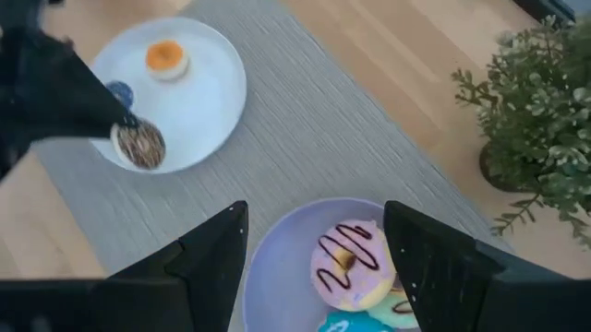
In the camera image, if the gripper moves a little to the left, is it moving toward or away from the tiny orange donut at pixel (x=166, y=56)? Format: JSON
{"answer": "toward"}
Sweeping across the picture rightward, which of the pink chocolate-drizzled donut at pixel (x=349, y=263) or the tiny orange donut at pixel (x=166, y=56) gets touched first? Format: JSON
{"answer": "the tiny orange donut"}
